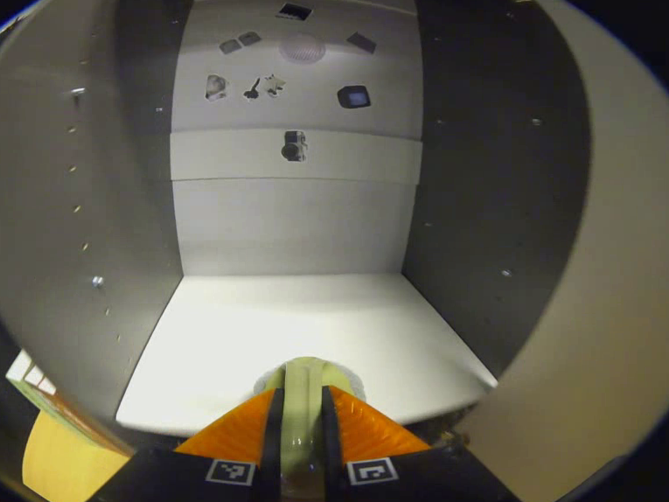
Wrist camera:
Operator: Is point (395,396) further back in the scene than point (445,326)?
Robot: no
Operator: How far away does point (207,321) sit from the point where this was shot?
Robot: roughly 29.1 cm
Operator: Find the depth of point (204,188).
Robot: roughly 34.8 cm
Operator: In this picture, how far from the camera is point (435,160)?
Robot: roughly 35.2 cm
Operator: Distance of point (204,188) relative to point (177,163)?
Robot: roughly 5.6 cm
